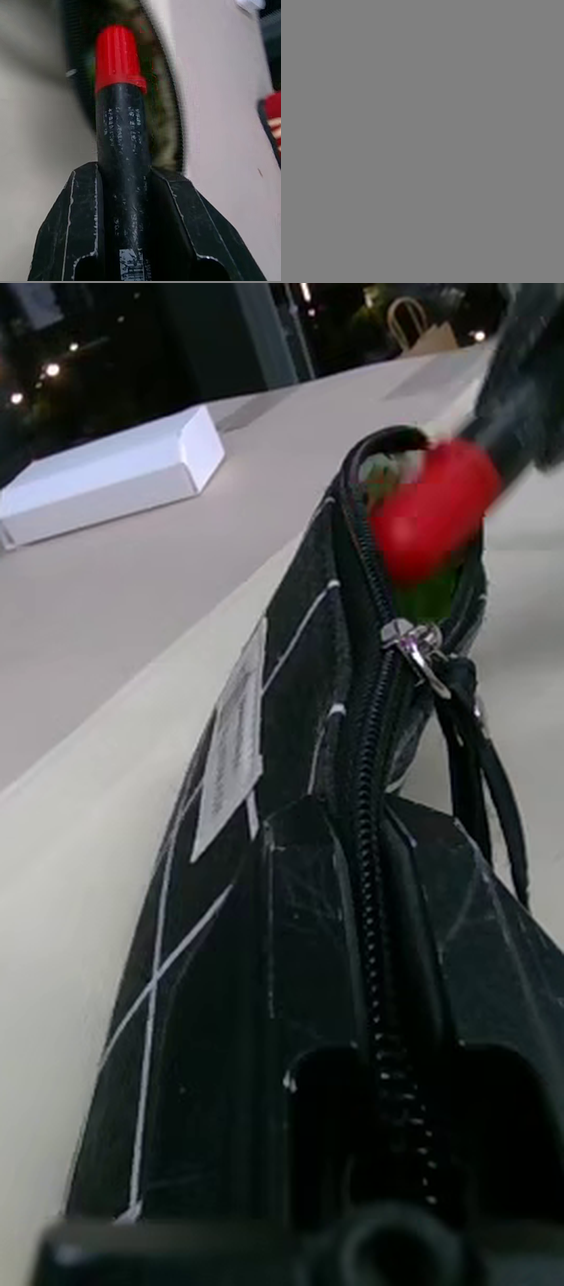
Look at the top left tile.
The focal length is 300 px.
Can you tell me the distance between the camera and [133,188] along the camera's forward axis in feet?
0.26

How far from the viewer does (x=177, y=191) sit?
7.4cm

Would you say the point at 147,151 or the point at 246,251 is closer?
the point at 246,251

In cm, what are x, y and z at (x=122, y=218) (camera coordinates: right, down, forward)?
(-0.5, 2.0, 7.6)

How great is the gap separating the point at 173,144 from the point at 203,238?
89mm

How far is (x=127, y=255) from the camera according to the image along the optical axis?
7.1 cm

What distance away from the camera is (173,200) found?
0.230 ft

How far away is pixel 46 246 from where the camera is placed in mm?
59

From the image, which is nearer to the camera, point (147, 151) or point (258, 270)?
point (258, 270)

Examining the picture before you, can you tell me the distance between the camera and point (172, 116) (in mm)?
150

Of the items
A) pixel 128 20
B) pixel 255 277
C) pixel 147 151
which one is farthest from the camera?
pixel 128 20

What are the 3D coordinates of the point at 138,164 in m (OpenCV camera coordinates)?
(-0.001, 0.007, 0.085)

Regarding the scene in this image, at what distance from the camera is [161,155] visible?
14.9 centimetres

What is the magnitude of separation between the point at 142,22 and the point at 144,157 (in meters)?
0.09

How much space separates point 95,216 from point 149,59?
0.10 metres

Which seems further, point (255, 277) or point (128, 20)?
point (128, 20)

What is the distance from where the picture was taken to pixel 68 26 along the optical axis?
14.2cm

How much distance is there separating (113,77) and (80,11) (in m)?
0.07

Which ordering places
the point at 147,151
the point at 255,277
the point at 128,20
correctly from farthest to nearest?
the point at 128,20 > the point at 147,151 > the point at 255,277

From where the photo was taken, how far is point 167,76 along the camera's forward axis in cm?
15.0

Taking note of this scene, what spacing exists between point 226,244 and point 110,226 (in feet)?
0.09

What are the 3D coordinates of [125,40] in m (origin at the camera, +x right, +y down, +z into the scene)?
(-0.006, -0.037, 0.111)
